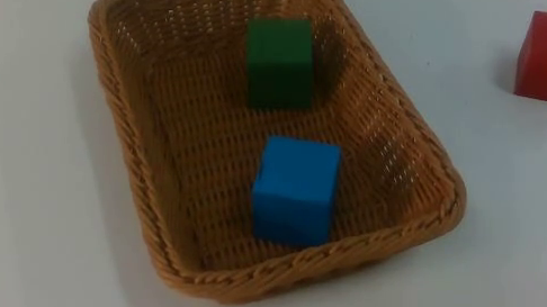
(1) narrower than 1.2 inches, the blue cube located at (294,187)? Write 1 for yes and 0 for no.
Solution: 0
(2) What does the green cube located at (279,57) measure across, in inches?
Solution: 1.9 inches.
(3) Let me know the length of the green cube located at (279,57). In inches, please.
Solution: 2.6 inches.
